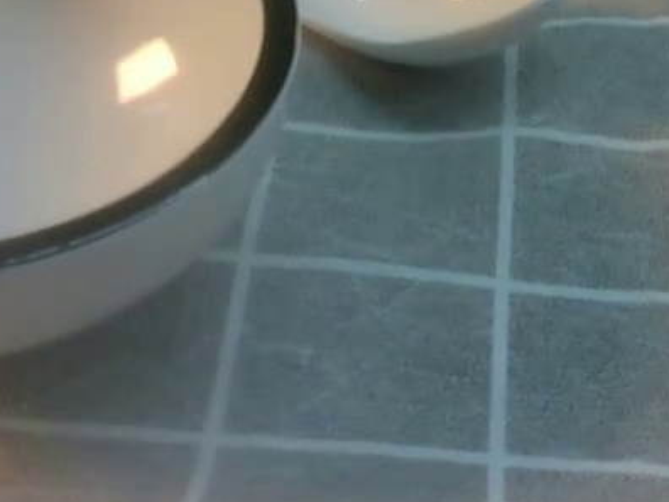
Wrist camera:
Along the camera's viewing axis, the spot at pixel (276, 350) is 27.7 centimeters out.
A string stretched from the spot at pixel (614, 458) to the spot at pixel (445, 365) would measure 3.5 centimeters.
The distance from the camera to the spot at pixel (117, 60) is 28.4 centimeters.
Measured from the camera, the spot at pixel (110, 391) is 27.1 centimeters away.
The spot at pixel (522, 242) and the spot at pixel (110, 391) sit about 8.2 centimeters from each other.
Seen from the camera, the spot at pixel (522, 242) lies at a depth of 29.5 centimeters.
